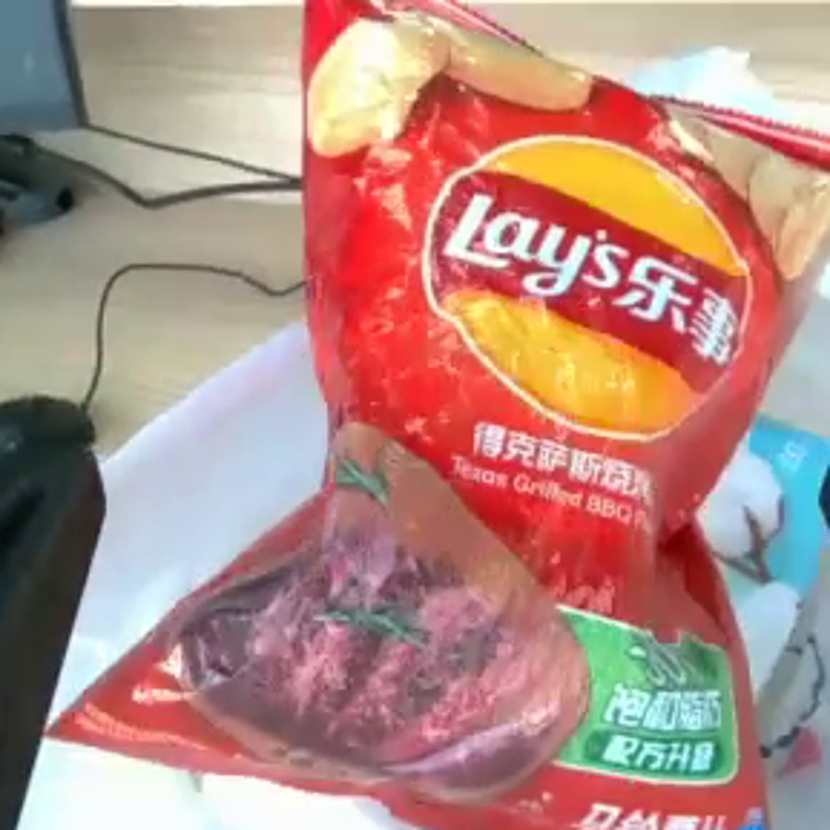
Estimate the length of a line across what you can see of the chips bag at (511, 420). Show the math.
Real size ≈ 16.2 cm
Edges: (409, 820), (599, 81)
Size in the image = √((599 - 409)² + (820 - 81)²) = 763 px
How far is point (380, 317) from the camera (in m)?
0.20
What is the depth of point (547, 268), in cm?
20.0
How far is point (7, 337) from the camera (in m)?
0.57
